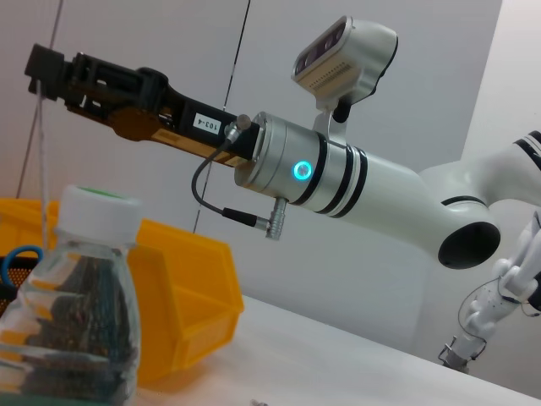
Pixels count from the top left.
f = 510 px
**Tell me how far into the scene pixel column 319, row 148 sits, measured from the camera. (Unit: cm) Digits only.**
45.7

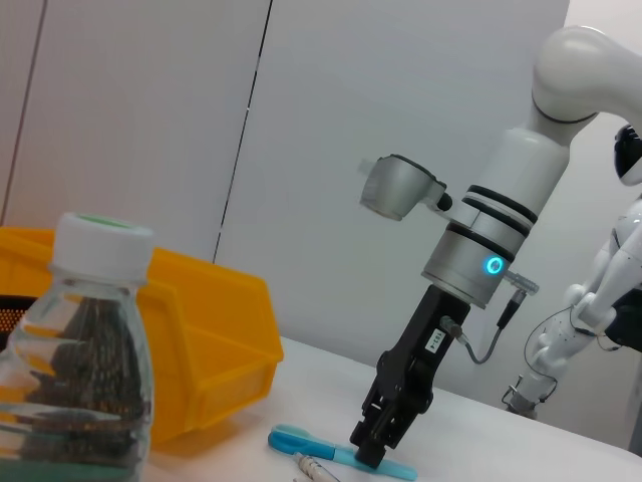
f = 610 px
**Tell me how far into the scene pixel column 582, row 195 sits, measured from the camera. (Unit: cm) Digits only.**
234.4

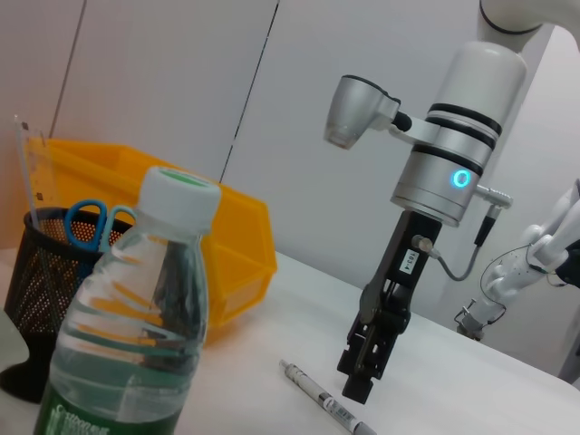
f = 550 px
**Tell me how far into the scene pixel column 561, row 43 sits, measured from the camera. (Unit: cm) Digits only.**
224.8

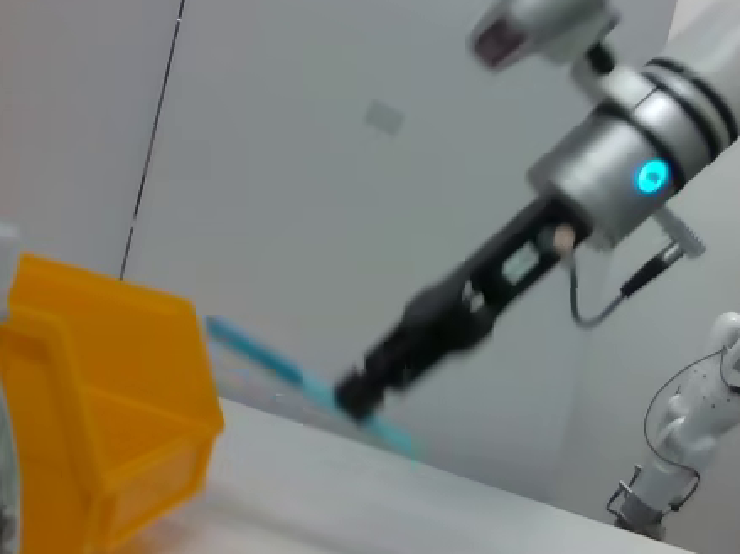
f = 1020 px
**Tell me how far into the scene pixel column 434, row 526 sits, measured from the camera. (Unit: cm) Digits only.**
67.2

